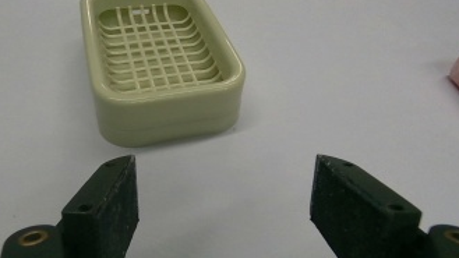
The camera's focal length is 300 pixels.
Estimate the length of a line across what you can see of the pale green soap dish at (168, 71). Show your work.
True size ≈ 8.3 cm
Edge pixels: (91, 73), (232, 48)
Size in pixels = sqrt((232 - 91)^2 + (73 - 48)^2) = 143 px
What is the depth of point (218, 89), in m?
0.16
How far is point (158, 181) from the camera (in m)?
0.16
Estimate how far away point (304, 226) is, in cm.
15.1
